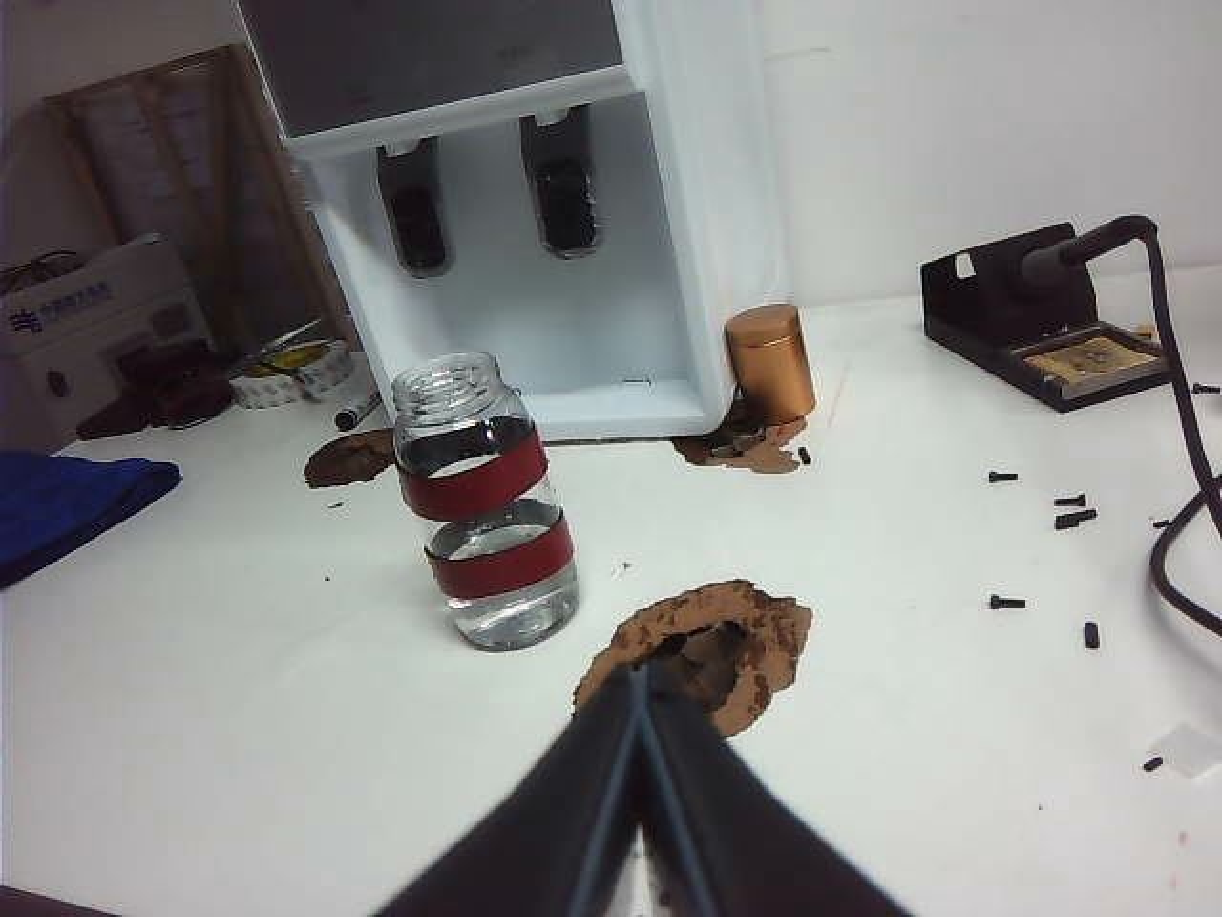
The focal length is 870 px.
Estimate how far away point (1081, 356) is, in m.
0.518
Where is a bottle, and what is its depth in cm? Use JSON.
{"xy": [468, 449], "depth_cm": 36.0}
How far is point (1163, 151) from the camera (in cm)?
61.7
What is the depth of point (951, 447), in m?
0.476
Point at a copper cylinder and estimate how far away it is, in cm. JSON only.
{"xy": [760, 335], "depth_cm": 53.1}
